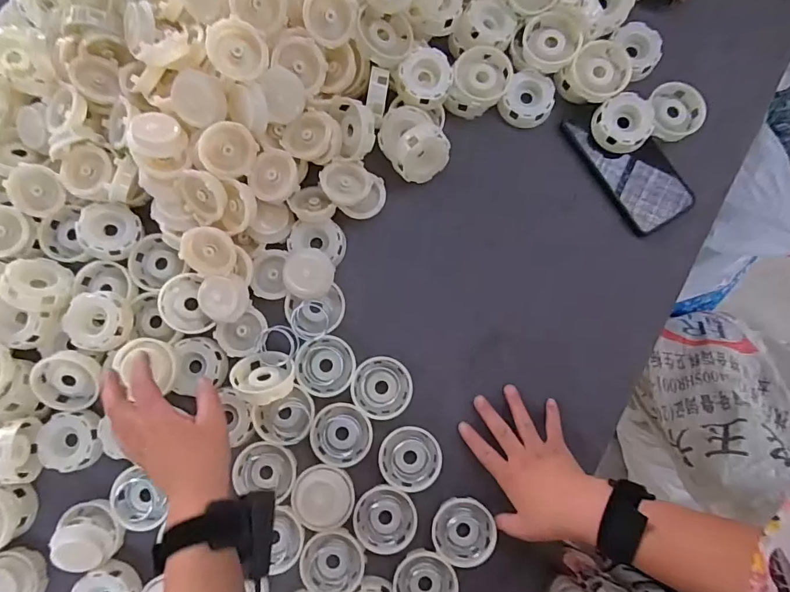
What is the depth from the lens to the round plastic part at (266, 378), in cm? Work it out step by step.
Edges: (229, 378), (295, 378)
Physical size across the view ≈ 6.7 cm
Size in pixels = 295 - 229 = 66 px
Focal length ≈ 450 px
Distance = focal length × physical size / size in pixels = 450 × 6.7 / 66 = 45.7 cm
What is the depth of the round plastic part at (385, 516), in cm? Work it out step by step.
Edges: (385, 484), (385, 555)
Physical size across the view ≈ 7.1 cm
Size in pixels = 555 - 484 = 71 px
Distance = focal length × physical size / size in pixels = 450 × 7.1 / 71 = 45.0 cm
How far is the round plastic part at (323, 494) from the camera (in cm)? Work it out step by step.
Edges: (319, 464), (319, 532)
Physical size across the view ≈ 6.7 cm
Size in pixels = 532 - 464 = 68 px
Distance = focal length × physical size / size in pixels = 450 × 6.7 / 68 = 44.3 cm
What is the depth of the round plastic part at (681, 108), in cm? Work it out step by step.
Edges: (677, 81), (677, 141)
Physical size across the view ≈ 6.6 cm
Size in pixels = 141 - 81 = 60 px
Distance = focal length × physical size / size in pixels = 450 × 6.6 / 60 = 49.5 cm
